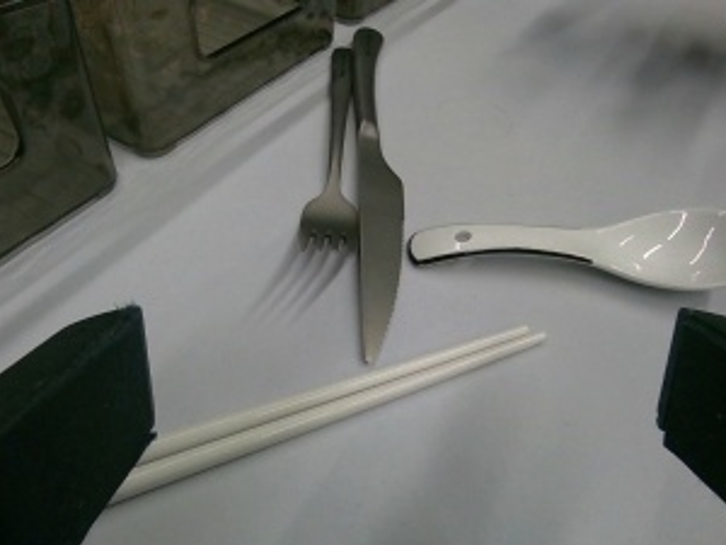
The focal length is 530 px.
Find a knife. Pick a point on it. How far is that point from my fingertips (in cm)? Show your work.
Where the fingertips would meet: at (406, 321), depth ≈ 11.2 cm
Knife: at (378, 207), depth ≈ 21.8 cm
Ahead = object depth − fingertip depth = 21.8 − 11.2 = 10.6 cm
Right of the fingertips ≈ -0.1 cm
Down from the fingertips ≈ -4.1 cm
Straight-line distance = √(ahead² + right² + down²) = √(10.6² + (-0.1)² + (-4.1)²) = 11.4 cm
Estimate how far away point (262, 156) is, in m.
0.238
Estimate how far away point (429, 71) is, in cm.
30.1
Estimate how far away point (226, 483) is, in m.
0.144
